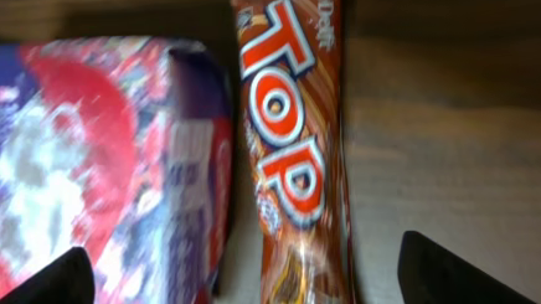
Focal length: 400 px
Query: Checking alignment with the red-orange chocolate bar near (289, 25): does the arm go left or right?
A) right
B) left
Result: A)
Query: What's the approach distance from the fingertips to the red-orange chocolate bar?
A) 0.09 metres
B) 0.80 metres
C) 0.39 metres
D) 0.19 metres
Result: A)
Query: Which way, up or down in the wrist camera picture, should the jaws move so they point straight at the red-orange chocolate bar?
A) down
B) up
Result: B)
